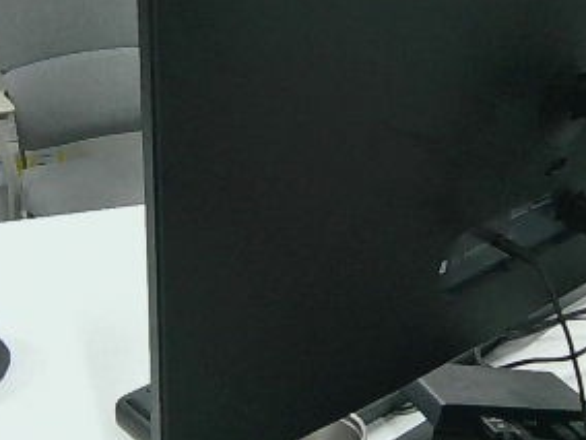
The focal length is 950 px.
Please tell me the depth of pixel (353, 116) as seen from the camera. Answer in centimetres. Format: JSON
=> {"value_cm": 43.4}
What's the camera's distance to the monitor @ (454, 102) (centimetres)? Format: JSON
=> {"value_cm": 47.2}
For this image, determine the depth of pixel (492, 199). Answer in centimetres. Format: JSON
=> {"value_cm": 52.7}
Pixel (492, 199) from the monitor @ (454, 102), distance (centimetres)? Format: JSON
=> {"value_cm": 7.8}
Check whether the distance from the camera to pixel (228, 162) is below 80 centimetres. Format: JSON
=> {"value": true}
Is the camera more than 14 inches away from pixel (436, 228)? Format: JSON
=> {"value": true}
